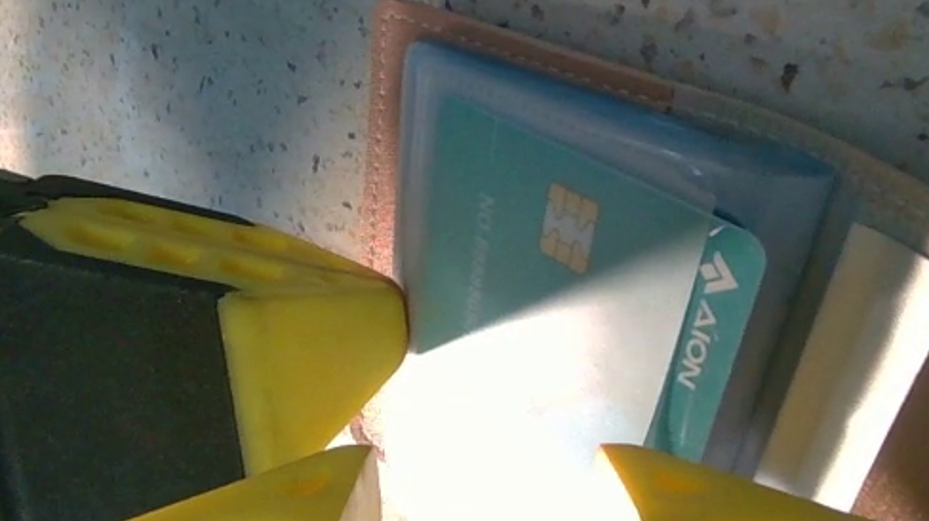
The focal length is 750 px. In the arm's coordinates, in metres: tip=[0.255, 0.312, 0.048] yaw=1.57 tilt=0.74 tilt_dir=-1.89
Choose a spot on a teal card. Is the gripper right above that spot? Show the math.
Teal card: pixel (532, 293)
Going straight down, the gripper lands at: (589, 409)
Error right in the picture: about -0.011 m
Error up in the picture: about 0.016 m
Picture right, in the arm's axes = (cos(yaw), sin(yaw)) = (cos(1.57), sin(1.57)) = (0.001, 1.000)
Picture up, in the arm's axes = (-sin(yaw), cos(yaw)) = (-1.000, 0.001)
Move = error right * picture right + error up * picture up = -0.011 * (0.001, 1.000) + 0.016 * (-1.000, 0.001) = (-0.016, -0.011) m
New position = tip + move = (0.255, 0.312) + (-0.016, -0.011) = (0.239, 0.301) m
Distance to move = sqrt((-0.016)^2 + (-0.011)^2) = 0.019 m
Lined up (within 0.02 m)? 0.019 < 0.02, so yes
